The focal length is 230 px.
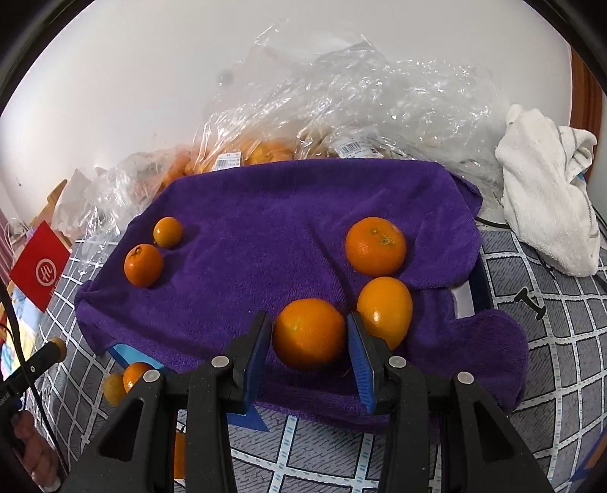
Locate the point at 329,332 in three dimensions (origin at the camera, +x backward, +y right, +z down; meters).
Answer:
(-0.101, 0.010, 0.033)

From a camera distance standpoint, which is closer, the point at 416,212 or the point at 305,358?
the point at 305,358

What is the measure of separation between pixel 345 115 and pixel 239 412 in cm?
30.9

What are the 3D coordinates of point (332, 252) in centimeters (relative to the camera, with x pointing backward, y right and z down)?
(-17.8, 1.9, -0.5)

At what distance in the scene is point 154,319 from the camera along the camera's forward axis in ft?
0.54

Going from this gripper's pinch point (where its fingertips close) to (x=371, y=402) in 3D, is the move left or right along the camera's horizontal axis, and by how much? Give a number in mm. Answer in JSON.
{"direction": "right", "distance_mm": 21}

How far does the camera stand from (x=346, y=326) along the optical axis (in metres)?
0.11

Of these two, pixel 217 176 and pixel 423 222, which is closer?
pixel 423 222

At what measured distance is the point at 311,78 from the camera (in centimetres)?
25.6

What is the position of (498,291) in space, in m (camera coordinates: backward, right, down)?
(-0.127, 0.138, 0.024)

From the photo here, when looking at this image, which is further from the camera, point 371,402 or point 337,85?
point 337,85

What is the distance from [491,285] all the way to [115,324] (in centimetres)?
28.0

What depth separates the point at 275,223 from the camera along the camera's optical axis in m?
0.21

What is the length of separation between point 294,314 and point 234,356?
36 millimetres

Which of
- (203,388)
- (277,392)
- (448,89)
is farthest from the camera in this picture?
(448,89)

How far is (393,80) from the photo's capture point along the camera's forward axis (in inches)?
8.56

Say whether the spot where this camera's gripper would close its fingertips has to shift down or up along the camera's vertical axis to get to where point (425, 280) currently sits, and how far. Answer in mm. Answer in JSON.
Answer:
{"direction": "up", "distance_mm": 23}

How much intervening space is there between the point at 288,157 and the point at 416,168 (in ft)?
0.53

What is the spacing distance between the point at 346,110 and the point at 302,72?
9.2cm

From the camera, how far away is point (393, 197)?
19.6 centimetres

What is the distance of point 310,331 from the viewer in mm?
100

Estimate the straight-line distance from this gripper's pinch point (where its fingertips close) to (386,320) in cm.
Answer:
4.3

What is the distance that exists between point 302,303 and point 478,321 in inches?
3.78

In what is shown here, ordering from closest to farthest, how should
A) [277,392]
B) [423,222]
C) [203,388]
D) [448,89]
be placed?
[203,388] → [277,392] → [423,222] → [448,89]

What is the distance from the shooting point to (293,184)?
0.759 feet

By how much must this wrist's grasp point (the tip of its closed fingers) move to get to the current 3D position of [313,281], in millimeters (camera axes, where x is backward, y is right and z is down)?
(-33, 3, -21)

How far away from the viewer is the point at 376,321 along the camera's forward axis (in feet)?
0.36
